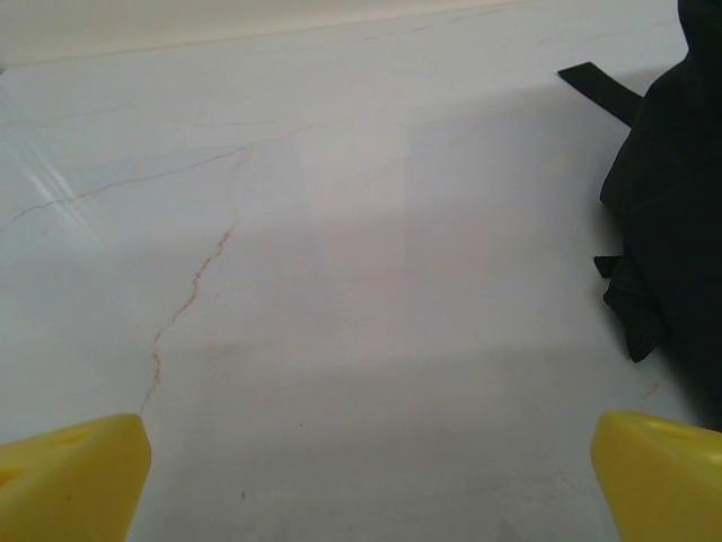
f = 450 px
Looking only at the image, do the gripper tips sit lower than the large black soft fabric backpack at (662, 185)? Yes.
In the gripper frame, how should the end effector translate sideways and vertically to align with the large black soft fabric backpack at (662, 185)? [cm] Right: 10.5 centimeters and up: 3.1 centimeters.
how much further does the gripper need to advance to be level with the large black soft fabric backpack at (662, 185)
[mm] About 86 millimeters.
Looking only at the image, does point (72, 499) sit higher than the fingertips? No.
